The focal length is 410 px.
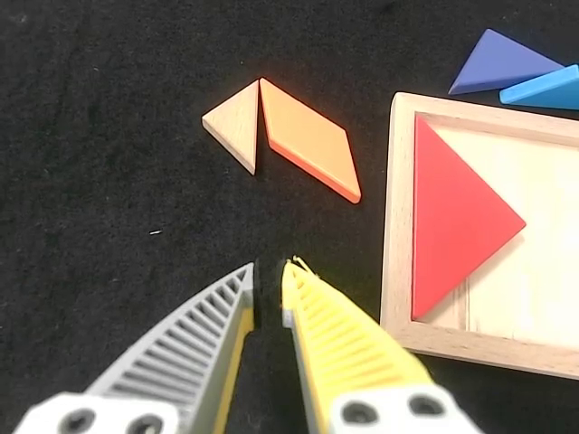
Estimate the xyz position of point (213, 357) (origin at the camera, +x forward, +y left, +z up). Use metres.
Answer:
(0.094, 0.015, -0.033)

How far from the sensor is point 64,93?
19.5 cm

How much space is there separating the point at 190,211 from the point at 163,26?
0.346 feet

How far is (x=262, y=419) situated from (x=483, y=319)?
95 mm

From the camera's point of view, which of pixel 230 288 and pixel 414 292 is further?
pixel 414 292

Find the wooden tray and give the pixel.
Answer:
(398,218)

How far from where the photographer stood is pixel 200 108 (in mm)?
197

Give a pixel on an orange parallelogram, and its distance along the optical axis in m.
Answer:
(308, 137), 0.185 m

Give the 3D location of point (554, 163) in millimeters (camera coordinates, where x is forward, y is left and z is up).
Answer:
(197, -131, 23)

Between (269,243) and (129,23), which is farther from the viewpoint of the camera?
(129,23)

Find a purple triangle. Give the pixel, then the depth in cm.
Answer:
(502, 61), 20.9 cm

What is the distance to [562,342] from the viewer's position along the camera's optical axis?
6.49 inches

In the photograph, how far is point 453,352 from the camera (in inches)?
6.23

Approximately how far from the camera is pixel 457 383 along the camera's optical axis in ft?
0.51

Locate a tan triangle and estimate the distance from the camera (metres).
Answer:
[237, 125], 0.189 metres

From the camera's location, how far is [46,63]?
201 mm

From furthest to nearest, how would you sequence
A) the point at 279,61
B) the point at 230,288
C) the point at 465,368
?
the point at 279,61 > the point at 465,368 > the point at 230,288

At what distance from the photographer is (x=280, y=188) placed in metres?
0.18

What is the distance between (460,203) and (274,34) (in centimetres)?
12.7

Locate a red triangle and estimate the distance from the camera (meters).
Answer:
(457, 221), 0.176 meters

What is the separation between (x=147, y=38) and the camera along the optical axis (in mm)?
211

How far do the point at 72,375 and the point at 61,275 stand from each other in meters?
0.04
